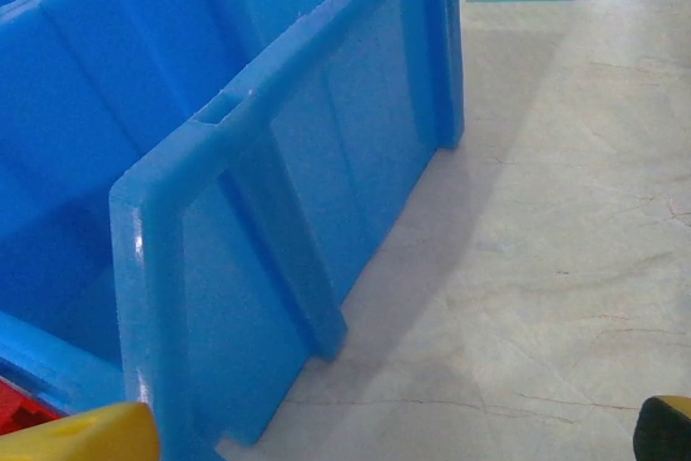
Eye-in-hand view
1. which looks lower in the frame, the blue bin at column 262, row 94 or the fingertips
the fingertips
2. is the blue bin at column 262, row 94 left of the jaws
yes
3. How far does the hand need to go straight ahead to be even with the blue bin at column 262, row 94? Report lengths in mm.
about 56 mm
